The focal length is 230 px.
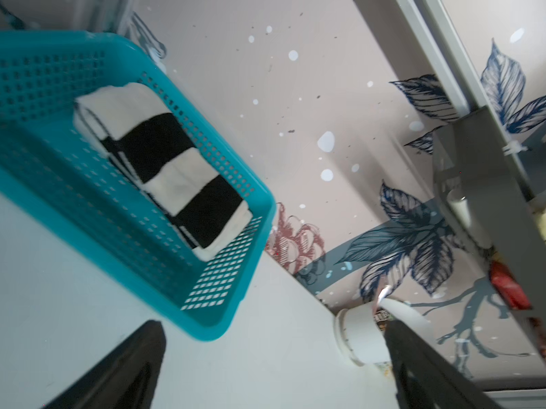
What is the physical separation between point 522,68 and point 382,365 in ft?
2.020

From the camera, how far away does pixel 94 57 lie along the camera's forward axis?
0.319 metres

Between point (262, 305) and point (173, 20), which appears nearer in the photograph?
point (173, 20)

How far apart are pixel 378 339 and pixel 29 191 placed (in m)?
0.579

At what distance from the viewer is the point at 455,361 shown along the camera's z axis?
0.679 meters

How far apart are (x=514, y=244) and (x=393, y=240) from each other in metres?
0.261

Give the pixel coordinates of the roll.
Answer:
(162, 166)

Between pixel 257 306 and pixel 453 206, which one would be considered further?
pixel 257 306

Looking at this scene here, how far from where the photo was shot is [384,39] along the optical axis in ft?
0.988

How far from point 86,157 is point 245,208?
23.6 cm

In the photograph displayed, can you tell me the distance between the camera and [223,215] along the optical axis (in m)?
0.338

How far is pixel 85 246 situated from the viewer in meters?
0.204

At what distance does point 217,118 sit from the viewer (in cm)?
40.6

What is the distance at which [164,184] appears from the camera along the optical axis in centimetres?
30.3

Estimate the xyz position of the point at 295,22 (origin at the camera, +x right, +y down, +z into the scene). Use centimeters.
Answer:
(3.1, -23.4, 31.0)

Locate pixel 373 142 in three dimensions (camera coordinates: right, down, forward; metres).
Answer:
(0.168, -0.098, 0.378)

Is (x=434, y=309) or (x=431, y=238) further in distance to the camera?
(x=434, y=309)

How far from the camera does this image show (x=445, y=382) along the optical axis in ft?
0.210
